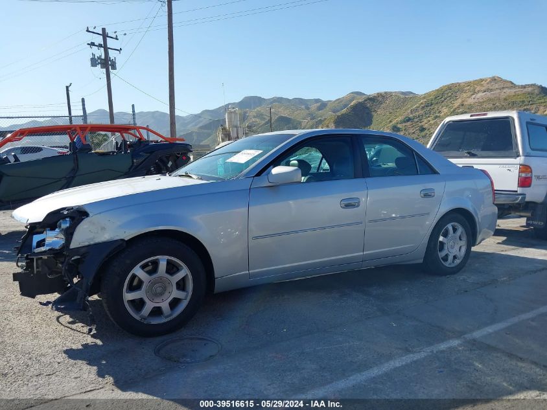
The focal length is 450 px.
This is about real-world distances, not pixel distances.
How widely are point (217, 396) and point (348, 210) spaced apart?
2215 millimetres

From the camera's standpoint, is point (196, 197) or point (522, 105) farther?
point (522, 105)

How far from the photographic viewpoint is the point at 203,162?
189 inches

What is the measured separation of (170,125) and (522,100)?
34.1 meters

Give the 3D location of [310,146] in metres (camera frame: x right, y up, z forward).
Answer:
(0.37, 0.59, 4.50)

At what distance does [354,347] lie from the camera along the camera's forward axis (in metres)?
3.39

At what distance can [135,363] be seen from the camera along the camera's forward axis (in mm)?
3145

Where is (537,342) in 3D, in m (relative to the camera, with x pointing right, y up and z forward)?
(2.07, -1.07, 3.52)

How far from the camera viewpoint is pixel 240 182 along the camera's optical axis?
391cm

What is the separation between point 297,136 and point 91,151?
5.67 metres

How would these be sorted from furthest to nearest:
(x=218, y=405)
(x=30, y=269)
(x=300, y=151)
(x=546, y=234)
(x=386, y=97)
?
(x=386, y=97)
(x=546, y=234)
(x=300, y=151)
(x=30, y=269)
(x=218, y=405)

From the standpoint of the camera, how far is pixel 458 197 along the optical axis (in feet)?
16.9

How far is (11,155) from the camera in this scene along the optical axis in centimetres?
966

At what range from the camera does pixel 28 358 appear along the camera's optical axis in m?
3.22

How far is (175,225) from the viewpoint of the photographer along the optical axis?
352 centimetres

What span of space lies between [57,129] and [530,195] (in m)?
8.57

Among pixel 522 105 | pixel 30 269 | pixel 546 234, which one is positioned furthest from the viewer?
pixel 522 105

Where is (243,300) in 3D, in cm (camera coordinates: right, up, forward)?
(-29, -93, 437)

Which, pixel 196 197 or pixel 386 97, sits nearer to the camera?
pixel 196 197

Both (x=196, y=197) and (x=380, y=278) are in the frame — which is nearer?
(x=196, y=197)

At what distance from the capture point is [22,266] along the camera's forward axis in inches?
142

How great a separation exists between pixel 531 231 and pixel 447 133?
236 centimetres

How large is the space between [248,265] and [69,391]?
65.3 inches
